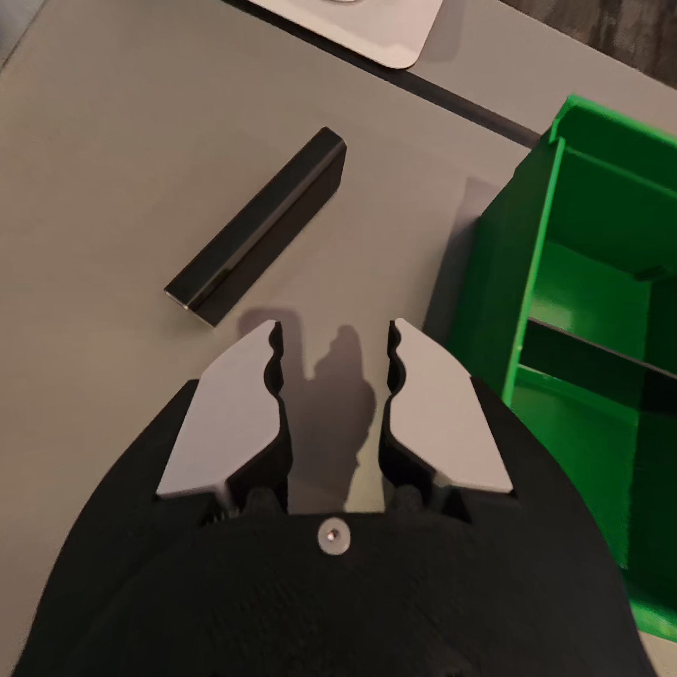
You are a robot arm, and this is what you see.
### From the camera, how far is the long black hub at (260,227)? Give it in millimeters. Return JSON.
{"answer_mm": 191}

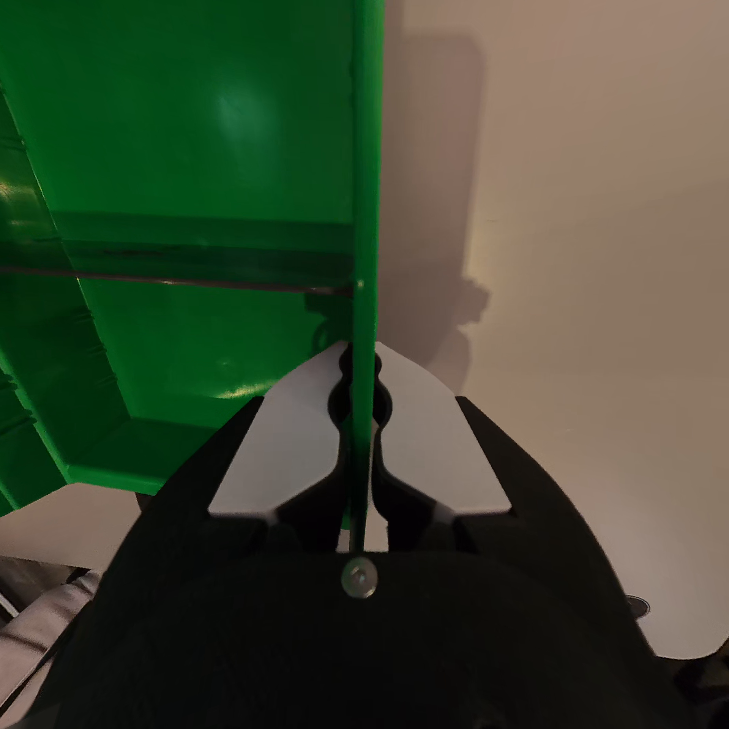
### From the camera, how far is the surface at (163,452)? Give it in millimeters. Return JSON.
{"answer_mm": 201}

